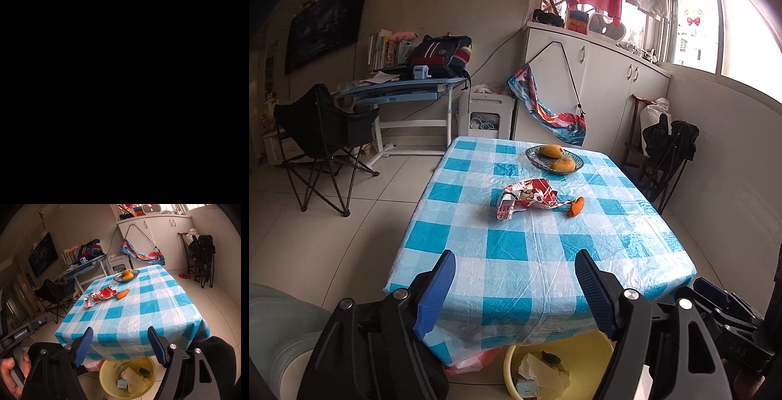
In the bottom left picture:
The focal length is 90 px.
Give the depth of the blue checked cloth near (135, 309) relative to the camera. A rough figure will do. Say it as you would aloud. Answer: twenty-seven centimetres
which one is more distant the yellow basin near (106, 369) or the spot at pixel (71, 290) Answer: the spot at pixel (71, 290)
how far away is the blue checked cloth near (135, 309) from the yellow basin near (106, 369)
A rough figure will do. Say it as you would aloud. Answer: twenty-nine centimetres
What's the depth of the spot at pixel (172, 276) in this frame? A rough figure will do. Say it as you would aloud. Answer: one hundred twenty-one centimetres
